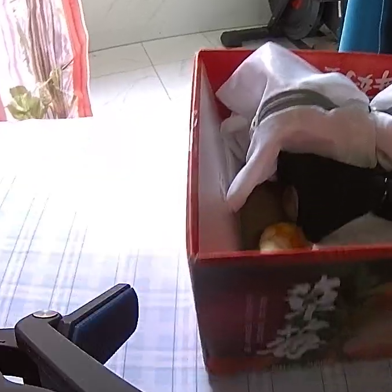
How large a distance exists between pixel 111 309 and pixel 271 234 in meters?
0.196

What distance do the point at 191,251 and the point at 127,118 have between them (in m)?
0.370

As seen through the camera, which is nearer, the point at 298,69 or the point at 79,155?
the point at 298,69

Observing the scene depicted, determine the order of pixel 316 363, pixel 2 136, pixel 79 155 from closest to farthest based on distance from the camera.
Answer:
pixel 316 363
pixel 79 155
pixel 2 136

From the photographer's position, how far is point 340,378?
0.895ft

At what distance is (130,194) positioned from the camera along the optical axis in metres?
0.427

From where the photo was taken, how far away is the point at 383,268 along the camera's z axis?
0.200m

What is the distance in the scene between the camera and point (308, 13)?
61.58 inches

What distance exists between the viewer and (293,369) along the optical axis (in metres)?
0.282

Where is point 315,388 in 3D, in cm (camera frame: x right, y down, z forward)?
(7.8, 13.4, 27.0)

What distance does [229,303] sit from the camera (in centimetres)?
21.9

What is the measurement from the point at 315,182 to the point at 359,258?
118 mm

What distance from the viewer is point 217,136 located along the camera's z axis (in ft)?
1.131

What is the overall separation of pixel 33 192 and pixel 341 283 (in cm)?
33.8

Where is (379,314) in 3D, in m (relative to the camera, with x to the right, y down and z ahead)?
(0.105, 0.070, 0.230)

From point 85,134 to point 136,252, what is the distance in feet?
0.686

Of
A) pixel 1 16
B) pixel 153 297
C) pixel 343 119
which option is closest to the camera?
pixel 343 119

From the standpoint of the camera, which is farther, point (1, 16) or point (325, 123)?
point (1, 16)

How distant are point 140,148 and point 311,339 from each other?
1.005 ft

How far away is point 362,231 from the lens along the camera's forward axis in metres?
0.298

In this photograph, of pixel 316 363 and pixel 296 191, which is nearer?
pixel 316 363

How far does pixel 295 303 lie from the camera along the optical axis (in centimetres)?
21.9

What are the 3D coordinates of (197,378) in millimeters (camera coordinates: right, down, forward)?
(-2, 126, 284)
